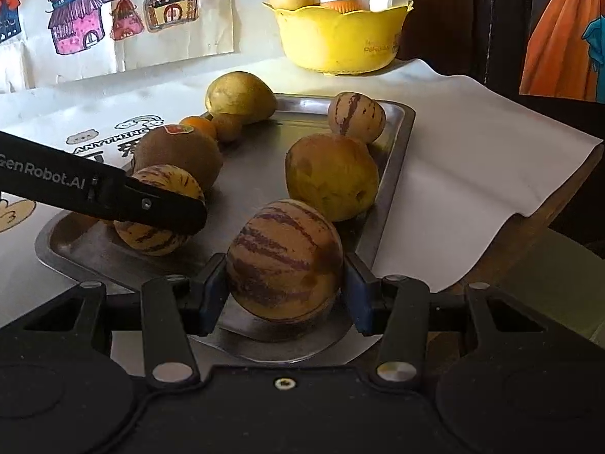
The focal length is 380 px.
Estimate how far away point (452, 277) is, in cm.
18.7
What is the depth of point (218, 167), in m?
0.270
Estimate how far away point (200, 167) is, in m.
0.254
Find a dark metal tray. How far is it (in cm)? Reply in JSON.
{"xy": [74, 245], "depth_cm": 22.3}
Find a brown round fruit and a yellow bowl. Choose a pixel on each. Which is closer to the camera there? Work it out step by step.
Brown round fruit: at (285, 259), depth ≈ 12.1 cm
Yellow bowl: at (322, 39), depth ≈ 47.5 cm
Comparison: 12.1 < 47.5
Closer: brown round fruit
